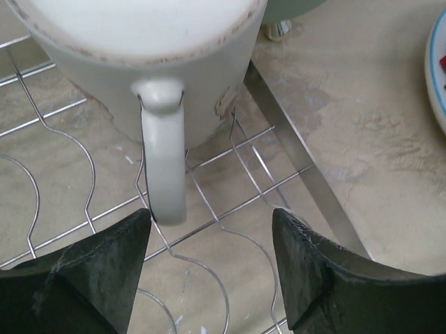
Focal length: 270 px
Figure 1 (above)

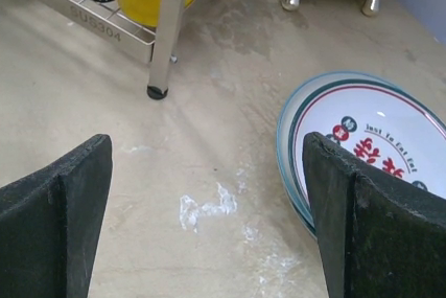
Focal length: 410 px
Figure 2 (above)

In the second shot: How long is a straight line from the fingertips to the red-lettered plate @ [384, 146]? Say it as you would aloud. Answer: Thirteen inches
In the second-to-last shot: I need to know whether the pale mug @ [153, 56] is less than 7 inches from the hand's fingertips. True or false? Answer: True
